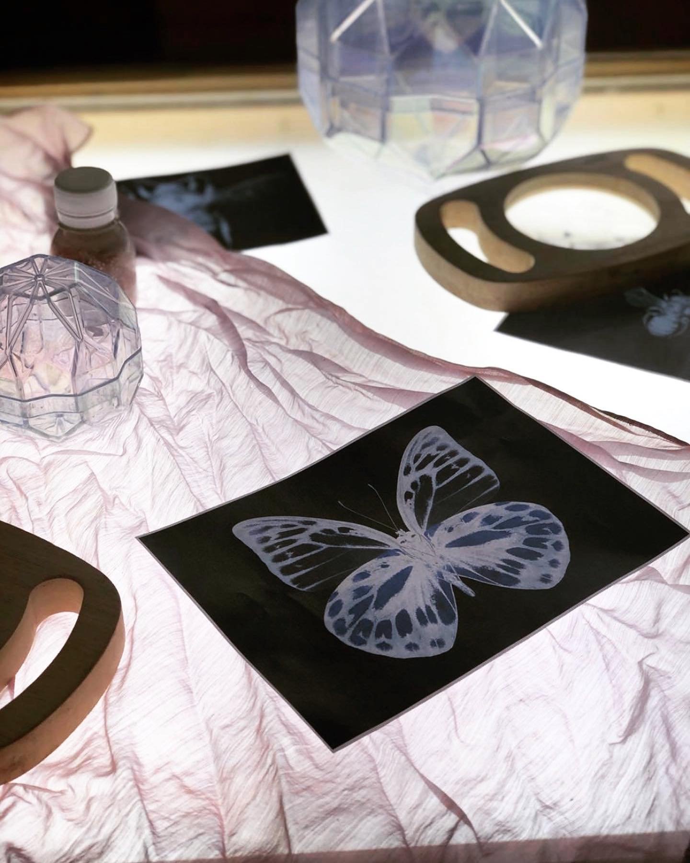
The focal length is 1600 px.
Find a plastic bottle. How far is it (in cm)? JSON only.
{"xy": [93, 224], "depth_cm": 91.0}
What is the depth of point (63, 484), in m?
0.86
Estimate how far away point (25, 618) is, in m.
0.77
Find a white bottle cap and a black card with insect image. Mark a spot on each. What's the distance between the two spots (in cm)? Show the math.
White bottle cap: pixel (86, 198), depth: about 89.2 cm
Black card with insect image: pixel (238, 202), depth: about 108.0 cm
Offset across the image: about 7.7 cm
Depth offset = 108.0 - 89.2 = 18.8 cm
Straight-line distance = sqrt(offset across the image^2 + depth offset^2) = sqrt(7.7^2 + 18.8^2) = 20.3 cm
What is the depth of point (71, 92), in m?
1.17
